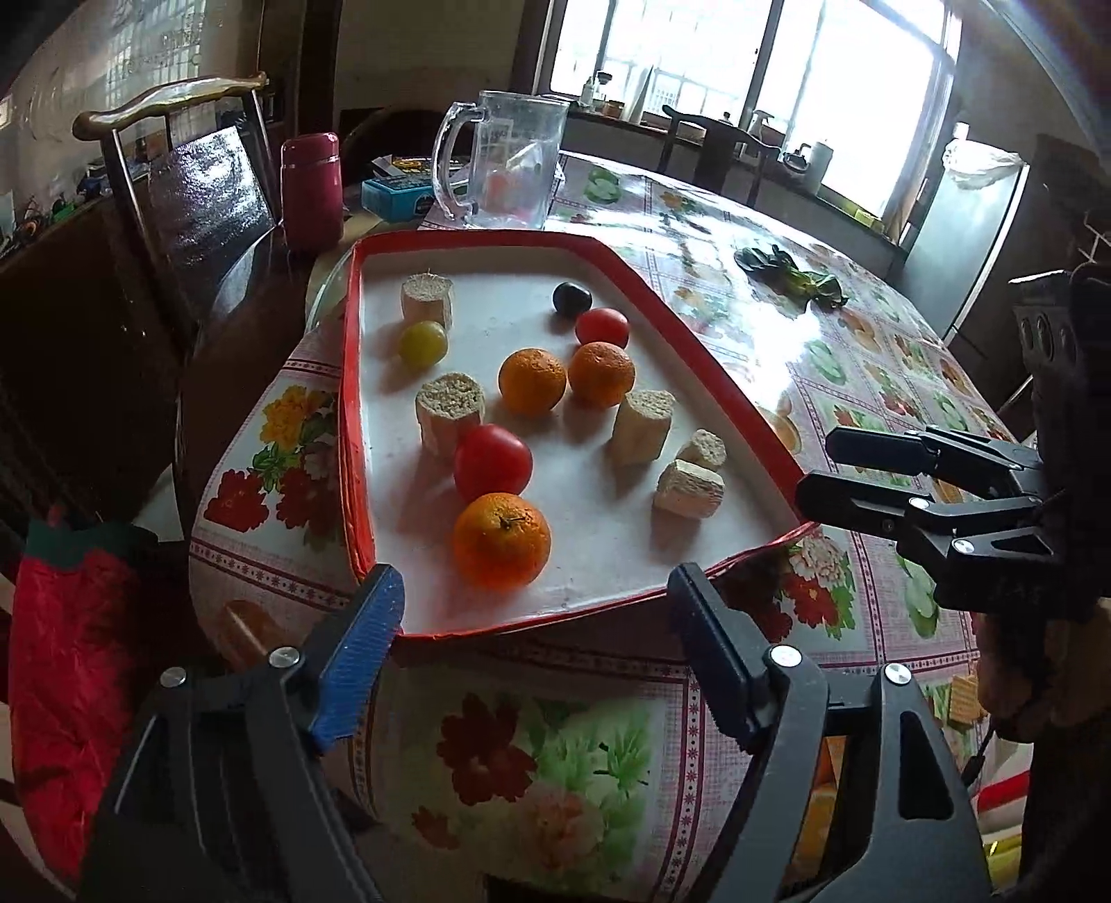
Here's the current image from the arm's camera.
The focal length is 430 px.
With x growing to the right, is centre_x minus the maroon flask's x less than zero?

no

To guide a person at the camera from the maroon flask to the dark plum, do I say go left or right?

right

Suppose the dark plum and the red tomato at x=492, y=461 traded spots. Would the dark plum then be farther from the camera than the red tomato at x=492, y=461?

no

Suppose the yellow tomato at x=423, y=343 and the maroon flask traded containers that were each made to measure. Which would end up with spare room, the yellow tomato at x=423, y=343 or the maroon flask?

the yellow tomato

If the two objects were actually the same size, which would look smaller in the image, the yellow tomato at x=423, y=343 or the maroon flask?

the maroon flask

